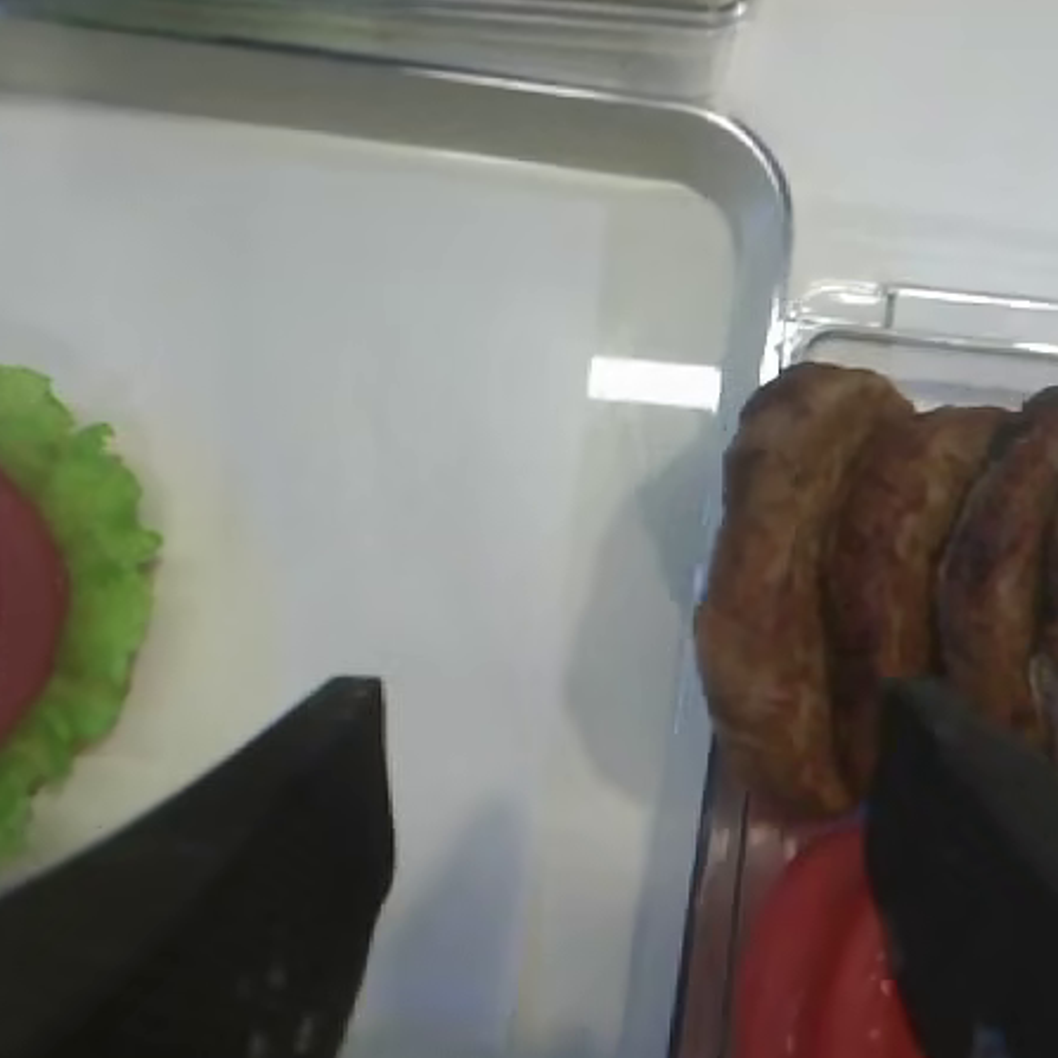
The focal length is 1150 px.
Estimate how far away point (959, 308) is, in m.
0.281
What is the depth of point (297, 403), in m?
0.277
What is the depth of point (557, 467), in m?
0.275
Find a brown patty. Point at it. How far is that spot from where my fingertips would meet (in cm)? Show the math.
Where the fingertips would meet: at (634, 764), depth ~ 12.2 cm
Brown patty: at (919, 462), depth ~ 21.6 cm
Forward = object depth - fingertip depth = 21.6 - 12.2 = 9.4 cm
Right of the fingertips ~ 5.3 cm
Down from the fingertips ~ -3.7 cm
Distance = sqrt(forward**2 + right**2 + down**2) = sqrt(9.4**2 + 5.3**2 + (-3.7)**2) = 11.4 cm
